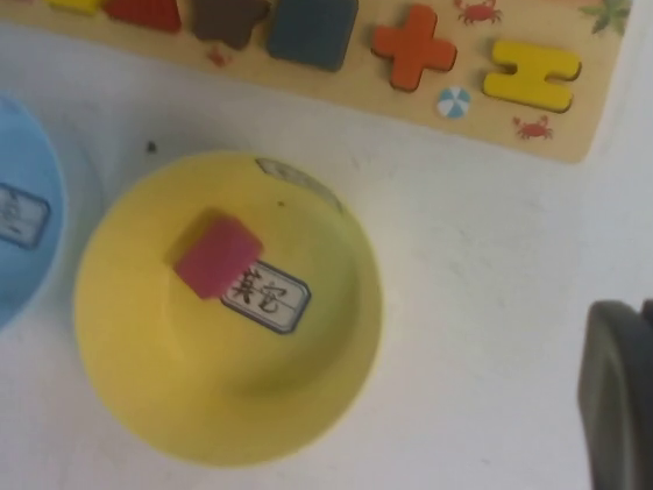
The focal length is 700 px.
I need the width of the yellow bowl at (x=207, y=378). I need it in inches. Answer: To fit around the yellow bowl at (x=207, y=378), the fingers should spread 4.6 inches.
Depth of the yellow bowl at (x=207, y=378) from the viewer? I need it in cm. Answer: Looking through the camera, the yellow bowl at (x=207, y=378) is about 30.6 centimetres away.
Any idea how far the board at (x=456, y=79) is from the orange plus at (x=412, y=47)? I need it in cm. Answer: The board at (x=456, y=79) and the orange plus at (x=412, y=47) are 2.2 centimetres apart.
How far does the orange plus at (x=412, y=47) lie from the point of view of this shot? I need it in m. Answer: The orange plus at (x=412, y=47) sits 0.287 metres from the camera.
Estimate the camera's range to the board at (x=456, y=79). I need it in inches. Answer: In camera coordinates, the board at (x=456, y=79) has a depth of 11.4 inches.
